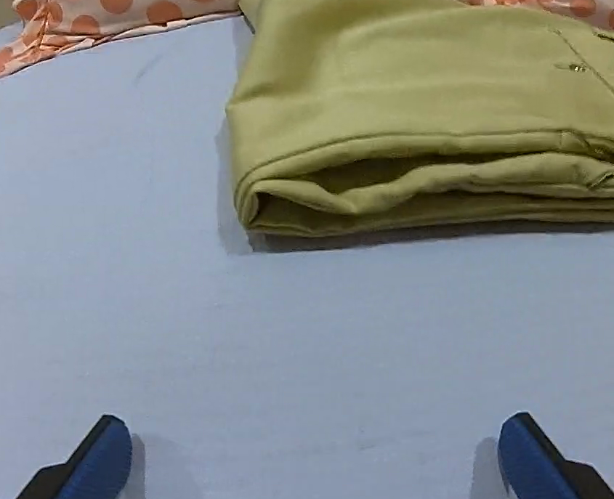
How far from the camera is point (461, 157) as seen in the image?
0.15 m

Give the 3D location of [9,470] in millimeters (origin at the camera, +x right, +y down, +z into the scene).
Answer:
(-89, 62, 98)

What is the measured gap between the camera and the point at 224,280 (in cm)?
14.7

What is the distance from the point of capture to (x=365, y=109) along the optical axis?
0.611ft

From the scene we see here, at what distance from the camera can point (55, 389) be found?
0.384ft

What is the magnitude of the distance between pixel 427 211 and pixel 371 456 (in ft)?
0.29

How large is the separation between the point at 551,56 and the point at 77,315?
0.32 meters

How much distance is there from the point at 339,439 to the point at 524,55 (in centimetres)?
26.7

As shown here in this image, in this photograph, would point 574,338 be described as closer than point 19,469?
No

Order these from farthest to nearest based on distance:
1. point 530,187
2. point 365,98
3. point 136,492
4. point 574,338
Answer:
point 365,98, point 530,187, point 574,338, point 136,492

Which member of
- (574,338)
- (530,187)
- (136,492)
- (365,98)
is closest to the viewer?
(136,492)

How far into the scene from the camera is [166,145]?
202 mm

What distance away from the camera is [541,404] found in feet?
0.38

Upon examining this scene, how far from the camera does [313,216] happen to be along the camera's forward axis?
15.6cm

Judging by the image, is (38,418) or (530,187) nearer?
(38,418)

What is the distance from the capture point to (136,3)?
0.31 meters

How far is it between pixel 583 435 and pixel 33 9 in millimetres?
516

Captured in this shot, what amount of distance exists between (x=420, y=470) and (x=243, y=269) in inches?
3.39

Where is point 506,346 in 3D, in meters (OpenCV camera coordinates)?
(0.064, 0.030, 0.130)

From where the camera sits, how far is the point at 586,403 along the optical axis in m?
0.12

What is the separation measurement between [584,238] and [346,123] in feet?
0.36

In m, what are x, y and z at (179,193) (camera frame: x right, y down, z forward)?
(-0.052, -0.024, 0.178)

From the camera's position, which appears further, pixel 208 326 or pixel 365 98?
pixel 365 98
